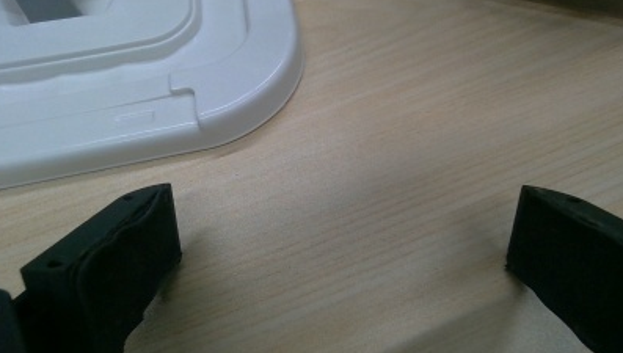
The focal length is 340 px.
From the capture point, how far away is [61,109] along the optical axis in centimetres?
11.2

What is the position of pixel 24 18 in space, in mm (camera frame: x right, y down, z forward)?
(-106, -58, 124)

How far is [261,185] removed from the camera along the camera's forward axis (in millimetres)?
109

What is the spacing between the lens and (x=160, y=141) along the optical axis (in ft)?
0.351

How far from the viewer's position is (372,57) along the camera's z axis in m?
0.132

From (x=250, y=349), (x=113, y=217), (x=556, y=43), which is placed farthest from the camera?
(x=556, y=43)

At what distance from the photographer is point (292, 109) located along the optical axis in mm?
121

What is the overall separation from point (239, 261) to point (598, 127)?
130 mm

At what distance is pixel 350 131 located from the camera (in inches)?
4.62

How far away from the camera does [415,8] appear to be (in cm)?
14.4

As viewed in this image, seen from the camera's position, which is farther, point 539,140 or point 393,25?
point 393,25

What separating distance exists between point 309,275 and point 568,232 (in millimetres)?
62

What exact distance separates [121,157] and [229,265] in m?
0.050

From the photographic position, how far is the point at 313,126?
0.118 metres

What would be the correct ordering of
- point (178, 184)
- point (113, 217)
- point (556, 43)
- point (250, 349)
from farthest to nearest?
point (556, 43) → point (178, 184) → point (250, 349) → point (113, 217)

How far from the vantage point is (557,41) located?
0.446ft

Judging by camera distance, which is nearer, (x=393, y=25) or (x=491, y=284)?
(x=491, y=284)

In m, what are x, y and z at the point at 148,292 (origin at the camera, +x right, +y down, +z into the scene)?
(-0.035, 0.025, 0.073)

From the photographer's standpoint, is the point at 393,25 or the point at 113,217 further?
the point at 393,25

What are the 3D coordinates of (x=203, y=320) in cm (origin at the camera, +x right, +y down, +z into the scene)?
(-2.9, 3.9, 9.2)

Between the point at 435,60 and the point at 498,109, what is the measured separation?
0.097 ft

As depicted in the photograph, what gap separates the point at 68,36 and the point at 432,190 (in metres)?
0.137

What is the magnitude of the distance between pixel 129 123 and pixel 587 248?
0.123m
